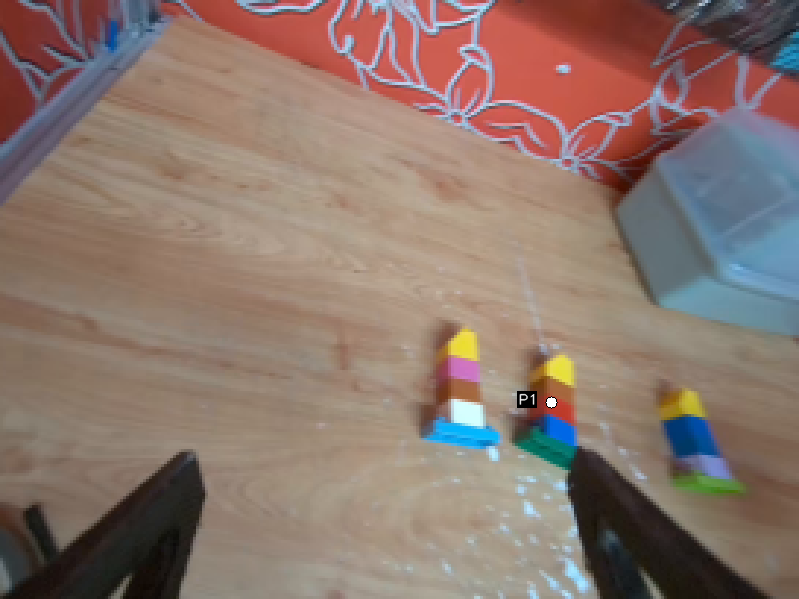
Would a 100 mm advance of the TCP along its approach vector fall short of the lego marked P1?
Yes

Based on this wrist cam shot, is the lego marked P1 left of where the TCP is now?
No

